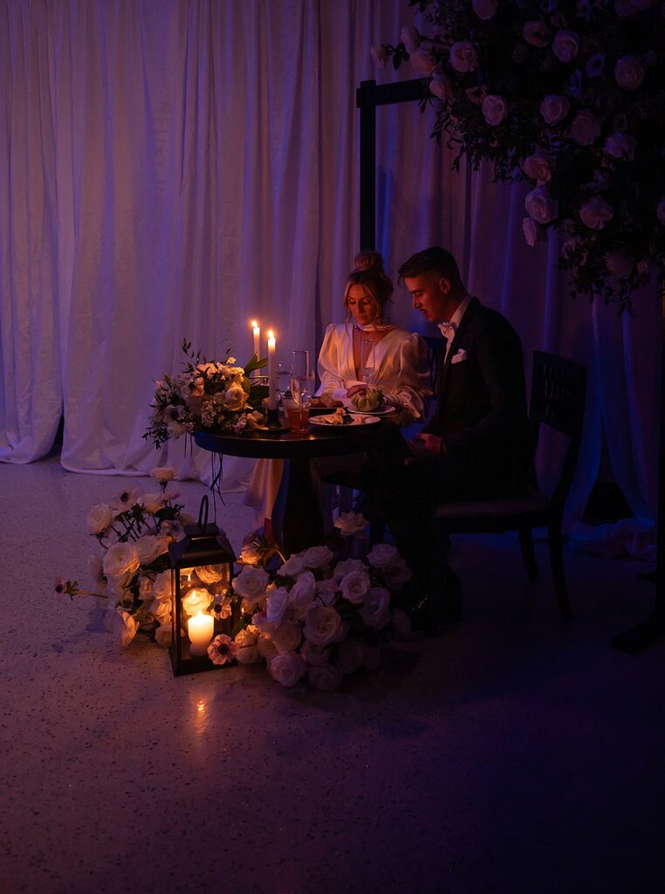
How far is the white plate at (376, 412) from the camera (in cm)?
295.7
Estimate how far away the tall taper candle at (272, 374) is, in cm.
275.6
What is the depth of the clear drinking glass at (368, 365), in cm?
354.5
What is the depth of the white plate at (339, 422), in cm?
282.2
